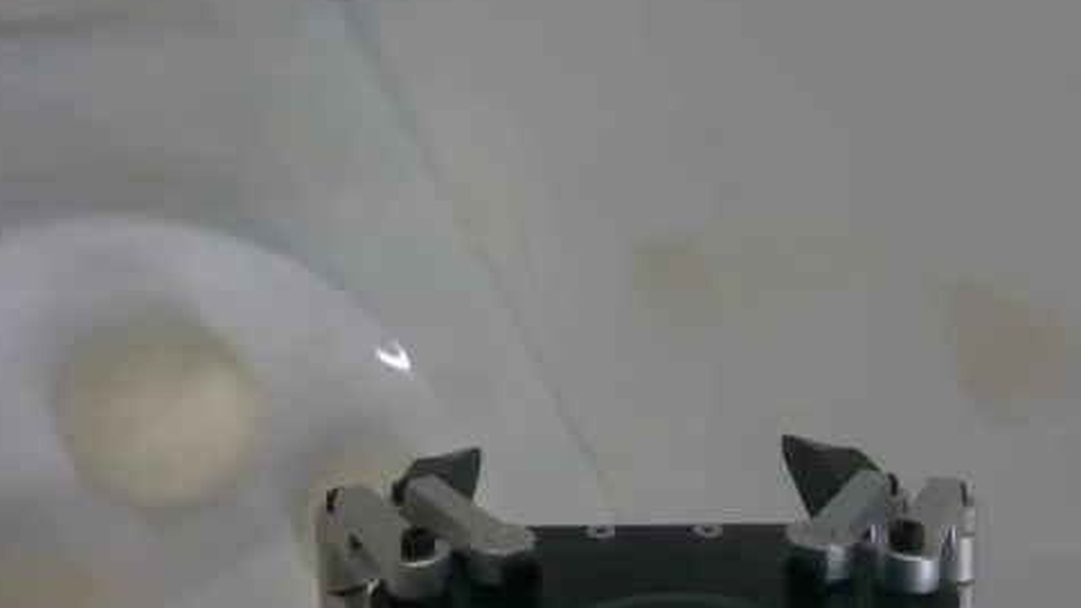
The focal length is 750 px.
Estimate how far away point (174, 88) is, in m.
0.488
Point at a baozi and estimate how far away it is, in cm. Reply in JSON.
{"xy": [158, 410], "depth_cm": 34.3}
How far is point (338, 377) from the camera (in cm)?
45.0
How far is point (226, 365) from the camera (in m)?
0.389
